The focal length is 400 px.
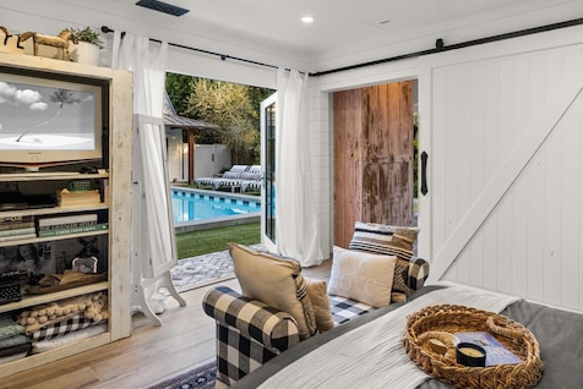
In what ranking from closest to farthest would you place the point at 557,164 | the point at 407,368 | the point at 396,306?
1. the point at 407,368
2. the point at 396,306
3. the point at 557,164

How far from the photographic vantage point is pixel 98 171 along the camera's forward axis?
9.29ft

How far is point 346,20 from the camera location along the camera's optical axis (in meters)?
3.74

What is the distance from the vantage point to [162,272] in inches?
133

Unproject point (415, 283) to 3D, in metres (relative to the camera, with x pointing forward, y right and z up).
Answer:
(2.53, 0.78, -0.56)

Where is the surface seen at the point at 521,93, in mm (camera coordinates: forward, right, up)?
(3372, 1936, 854)

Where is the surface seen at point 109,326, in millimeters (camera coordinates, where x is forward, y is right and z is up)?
(2867, -1297, -937)

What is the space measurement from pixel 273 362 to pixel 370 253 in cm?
127

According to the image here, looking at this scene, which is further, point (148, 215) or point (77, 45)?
point (148, 215)

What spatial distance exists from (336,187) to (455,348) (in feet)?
12.5

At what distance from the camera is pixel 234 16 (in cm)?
358

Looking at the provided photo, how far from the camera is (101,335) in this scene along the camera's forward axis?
2.81m

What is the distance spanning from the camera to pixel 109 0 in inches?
126

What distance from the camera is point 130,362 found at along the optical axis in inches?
102

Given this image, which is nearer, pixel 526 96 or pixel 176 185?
pixel 526 96

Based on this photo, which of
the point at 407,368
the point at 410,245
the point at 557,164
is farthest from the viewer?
the point at 557,164

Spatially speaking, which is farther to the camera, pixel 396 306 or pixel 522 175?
pixel 522 175

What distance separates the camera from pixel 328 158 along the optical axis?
5.23m

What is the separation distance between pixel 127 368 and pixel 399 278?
1.79m

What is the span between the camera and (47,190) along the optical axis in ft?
9.65

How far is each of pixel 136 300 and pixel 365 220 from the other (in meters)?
2.90

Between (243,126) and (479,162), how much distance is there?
29.9 ft

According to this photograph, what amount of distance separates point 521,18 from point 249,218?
6022 mm
